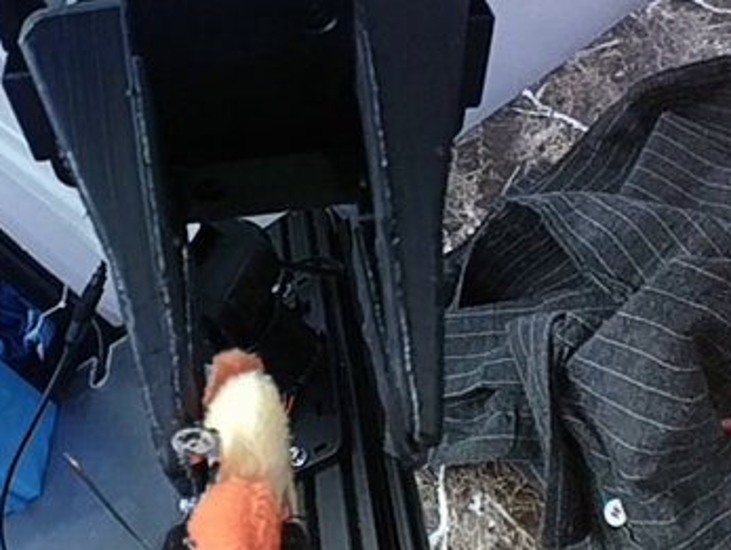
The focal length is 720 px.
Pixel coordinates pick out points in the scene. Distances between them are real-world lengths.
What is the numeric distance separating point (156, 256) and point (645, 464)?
0.213m

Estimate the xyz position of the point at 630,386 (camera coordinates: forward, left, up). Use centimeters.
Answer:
(25.9, -10.0, -4.3)

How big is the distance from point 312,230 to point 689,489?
44.1cm

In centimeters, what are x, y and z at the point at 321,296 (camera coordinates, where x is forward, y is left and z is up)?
(58.7, 3.6, -1.7)

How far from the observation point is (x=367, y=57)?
0.369 ft

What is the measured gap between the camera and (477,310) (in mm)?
390

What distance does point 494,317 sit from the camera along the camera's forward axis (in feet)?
1.251

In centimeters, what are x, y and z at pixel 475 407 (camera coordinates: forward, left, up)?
(38.1, -5.9, -7.1)

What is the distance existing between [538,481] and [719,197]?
0.180 meters

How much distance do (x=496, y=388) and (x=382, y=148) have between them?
269 mm

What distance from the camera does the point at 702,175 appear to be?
38.5 cm

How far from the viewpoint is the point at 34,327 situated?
2.455 feet

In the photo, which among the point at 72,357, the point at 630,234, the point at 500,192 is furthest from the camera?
the point at 72,357

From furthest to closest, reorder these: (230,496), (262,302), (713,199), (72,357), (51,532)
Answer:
(72,357), (51,532), (262,302), (713,199), (230,496)

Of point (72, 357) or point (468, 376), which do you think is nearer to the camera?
point (468, 376)

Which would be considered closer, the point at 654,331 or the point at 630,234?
the point at 654,331

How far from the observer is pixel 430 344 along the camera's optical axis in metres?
0.111

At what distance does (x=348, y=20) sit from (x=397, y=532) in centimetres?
34.9

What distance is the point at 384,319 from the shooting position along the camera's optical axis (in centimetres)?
11.5

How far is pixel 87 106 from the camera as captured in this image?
0.356ft

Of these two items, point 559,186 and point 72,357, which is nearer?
point 559,186

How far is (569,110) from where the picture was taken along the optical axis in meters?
0.561

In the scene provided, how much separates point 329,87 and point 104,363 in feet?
2.224
